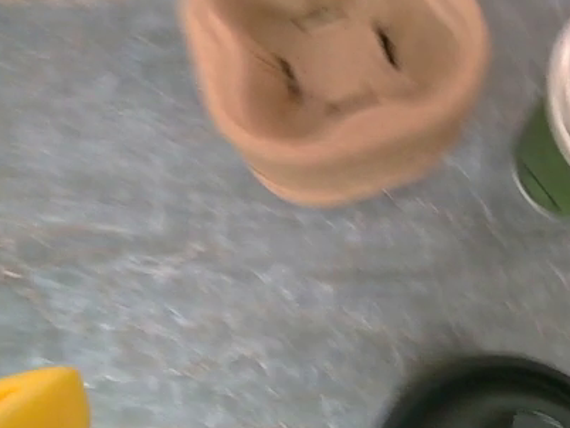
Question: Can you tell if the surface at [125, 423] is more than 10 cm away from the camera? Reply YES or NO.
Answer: YES

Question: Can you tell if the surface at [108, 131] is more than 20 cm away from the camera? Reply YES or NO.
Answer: YES

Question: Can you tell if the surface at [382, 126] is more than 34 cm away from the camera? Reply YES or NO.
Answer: NO

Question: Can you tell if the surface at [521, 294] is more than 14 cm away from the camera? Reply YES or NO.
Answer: YES

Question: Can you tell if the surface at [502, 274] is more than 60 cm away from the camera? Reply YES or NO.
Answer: NO

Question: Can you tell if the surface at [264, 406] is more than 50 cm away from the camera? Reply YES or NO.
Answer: NO

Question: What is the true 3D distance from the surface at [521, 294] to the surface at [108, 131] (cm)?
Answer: 24.3 cm

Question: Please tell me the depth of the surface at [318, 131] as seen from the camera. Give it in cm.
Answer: 20.0 cm

